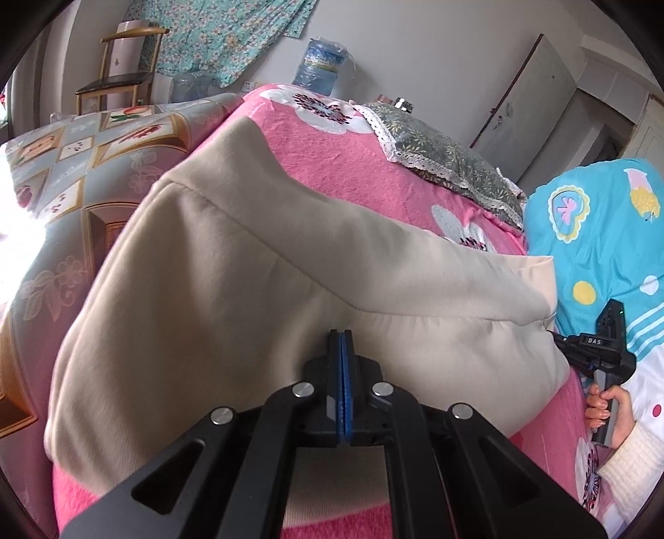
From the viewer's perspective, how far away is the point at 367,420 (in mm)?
68

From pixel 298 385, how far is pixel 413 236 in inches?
5.88

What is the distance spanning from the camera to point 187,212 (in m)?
0.091

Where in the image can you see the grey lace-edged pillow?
[452,157]

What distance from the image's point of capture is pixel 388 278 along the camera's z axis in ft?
0.482

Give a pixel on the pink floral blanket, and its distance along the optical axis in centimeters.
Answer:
(344, 153), 33.1 centimeters

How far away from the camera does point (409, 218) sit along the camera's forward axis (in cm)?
28.6

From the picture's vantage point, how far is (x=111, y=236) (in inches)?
5.26

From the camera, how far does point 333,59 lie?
112.0cm

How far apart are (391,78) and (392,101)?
39.39 inches

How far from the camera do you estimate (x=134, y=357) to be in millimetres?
62

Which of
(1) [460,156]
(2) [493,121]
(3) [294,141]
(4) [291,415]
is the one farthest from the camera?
(2) [493,121]

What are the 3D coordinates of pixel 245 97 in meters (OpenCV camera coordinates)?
(-0.175, -0.371, 0.408)

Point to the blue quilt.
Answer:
[598, 216]

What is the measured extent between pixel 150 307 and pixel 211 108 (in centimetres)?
37.9

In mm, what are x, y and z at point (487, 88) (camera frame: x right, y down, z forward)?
(1237, -1507, 1321)

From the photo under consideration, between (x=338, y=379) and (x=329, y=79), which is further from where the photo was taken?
(x=329, y=79)

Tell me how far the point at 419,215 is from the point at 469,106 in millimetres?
2011

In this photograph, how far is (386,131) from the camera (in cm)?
41.9

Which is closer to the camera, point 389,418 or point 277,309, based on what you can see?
point 389,418
